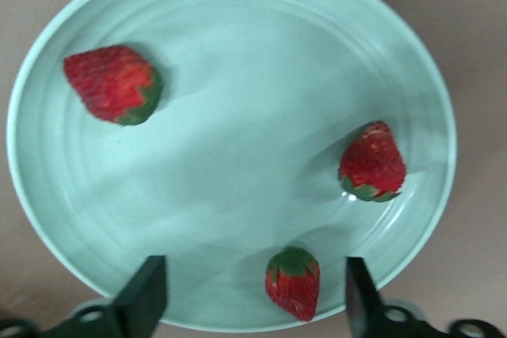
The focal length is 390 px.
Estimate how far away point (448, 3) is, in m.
0.169
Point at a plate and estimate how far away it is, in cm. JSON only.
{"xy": [229, 2], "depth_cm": 15.8}
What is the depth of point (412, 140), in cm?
18.6
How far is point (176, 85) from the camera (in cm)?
17.5
